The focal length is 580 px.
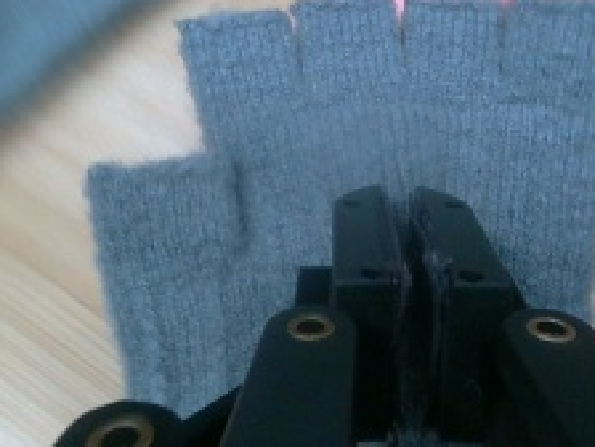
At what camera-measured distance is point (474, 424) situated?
2.95 inches

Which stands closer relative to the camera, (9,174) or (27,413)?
(27,413)

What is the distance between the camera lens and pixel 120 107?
206 millimetres

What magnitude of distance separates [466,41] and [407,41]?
11mm

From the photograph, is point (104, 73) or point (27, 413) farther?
point (104, 73)

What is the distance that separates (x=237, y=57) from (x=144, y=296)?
0.155ft

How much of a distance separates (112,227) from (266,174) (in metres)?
0.028

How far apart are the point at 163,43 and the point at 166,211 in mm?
139

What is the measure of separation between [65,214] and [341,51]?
0.116m

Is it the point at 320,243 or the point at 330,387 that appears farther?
the point at 320,243

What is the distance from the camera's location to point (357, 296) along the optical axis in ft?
0.237

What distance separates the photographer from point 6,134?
0.203 metres

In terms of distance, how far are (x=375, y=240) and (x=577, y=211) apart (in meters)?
0.040

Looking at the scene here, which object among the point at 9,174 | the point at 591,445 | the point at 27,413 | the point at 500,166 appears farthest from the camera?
the point at 9,174

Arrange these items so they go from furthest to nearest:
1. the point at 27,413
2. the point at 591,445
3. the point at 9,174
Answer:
the point at 9,174 > the point at 27,413 > the point at 591,445

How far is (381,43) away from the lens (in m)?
0.107

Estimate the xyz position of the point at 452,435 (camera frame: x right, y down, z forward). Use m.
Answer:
(0.021, 0.028, 0.075)

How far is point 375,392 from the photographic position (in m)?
0.075

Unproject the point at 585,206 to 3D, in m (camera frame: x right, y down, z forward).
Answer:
(0.049, -0.003, 0.095)

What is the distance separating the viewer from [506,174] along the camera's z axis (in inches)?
3.77

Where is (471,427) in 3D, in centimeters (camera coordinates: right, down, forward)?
(2.3, 2.7, 7.5)

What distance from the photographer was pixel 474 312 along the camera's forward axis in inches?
2.77

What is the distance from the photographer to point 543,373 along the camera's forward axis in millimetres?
60
